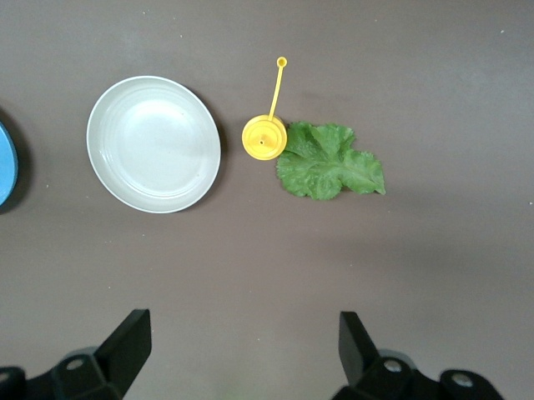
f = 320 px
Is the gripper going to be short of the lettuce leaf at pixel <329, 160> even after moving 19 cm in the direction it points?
yep
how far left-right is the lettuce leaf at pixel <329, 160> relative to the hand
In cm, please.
10.2 cm right
